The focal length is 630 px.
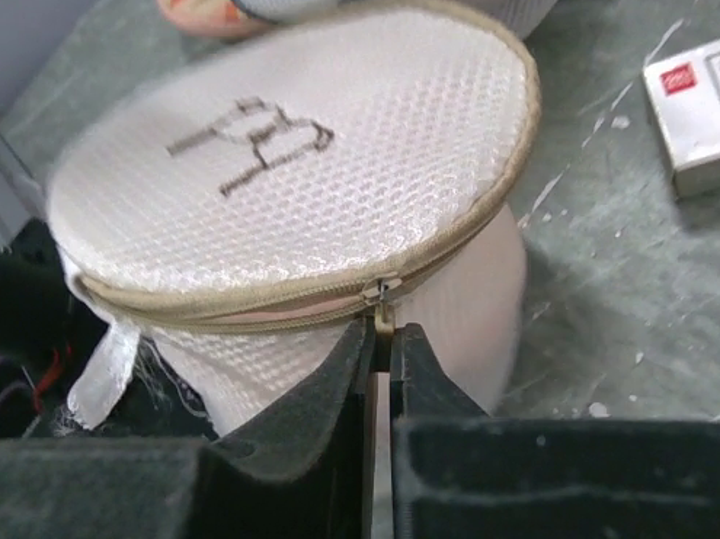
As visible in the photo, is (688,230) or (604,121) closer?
(688,230)

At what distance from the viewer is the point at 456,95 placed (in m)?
0.185

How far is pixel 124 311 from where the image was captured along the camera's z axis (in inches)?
6.69

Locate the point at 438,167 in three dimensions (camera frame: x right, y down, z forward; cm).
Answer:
(2.1, -2.7, 16.4)

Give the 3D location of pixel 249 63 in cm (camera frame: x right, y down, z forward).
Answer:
(-4.0, -7.5, 23.2)

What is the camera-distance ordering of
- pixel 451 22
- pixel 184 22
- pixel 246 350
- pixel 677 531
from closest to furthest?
1. pixel 677 531
2. pixel 246 350
3. pixel 451 22
4. pixel 184 22

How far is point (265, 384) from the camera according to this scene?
16.8cm

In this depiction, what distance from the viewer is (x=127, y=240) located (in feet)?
0.577

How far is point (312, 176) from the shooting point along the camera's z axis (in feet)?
0.572

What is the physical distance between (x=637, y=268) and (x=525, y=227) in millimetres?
58

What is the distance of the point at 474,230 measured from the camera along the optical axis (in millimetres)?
153

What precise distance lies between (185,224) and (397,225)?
6.0cm

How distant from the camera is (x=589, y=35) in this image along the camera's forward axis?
328 millimetres

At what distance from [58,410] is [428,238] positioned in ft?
1.174

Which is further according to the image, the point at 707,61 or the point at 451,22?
the point at 707,61

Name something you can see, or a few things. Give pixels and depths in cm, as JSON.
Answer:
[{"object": "bag", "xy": [297, 176], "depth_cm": 17.6}]

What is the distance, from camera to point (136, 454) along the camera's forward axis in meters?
0.036

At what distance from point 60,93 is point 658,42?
19.83 inches
